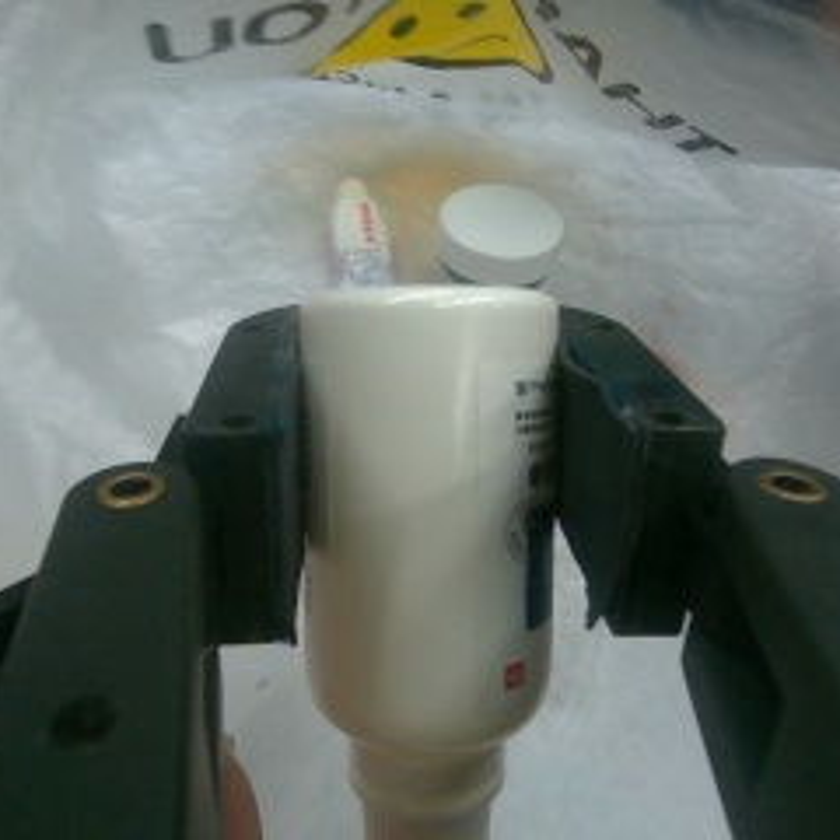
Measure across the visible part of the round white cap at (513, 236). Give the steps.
Real size ≈ 3.8 cm
Opposite edges: (442, 236), (561, 236)
Apparent size = 561 - 442 = 119 px
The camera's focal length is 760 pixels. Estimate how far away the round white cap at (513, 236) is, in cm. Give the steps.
Distance = focal length × real size / apparent size = 760 × 3.8 / 119 = 24.3 cm
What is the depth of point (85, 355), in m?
0.261
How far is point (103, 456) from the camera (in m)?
0.237
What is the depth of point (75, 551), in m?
0.066
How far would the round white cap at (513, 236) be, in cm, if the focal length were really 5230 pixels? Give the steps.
Distance = focal length × real size / apparent size = 5230 × 3.8 / 119 = 167.0 cm
